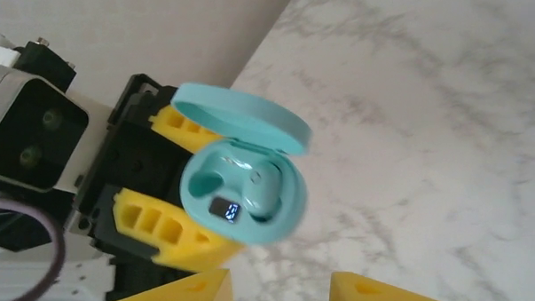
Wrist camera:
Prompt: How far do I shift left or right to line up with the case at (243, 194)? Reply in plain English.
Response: The TCP must translate sideways to align with the case at (243, 194), by 0.016 m to the left.

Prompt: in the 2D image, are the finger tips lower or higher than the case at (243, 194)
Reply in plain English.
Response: The finger tips are lower in the 2D image.

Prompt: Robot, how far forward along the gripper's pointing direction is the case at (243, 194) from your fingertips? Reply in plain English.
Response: The forward distance from the fingertips along the tool axis to the case at (243, 194) is 0.049 m.

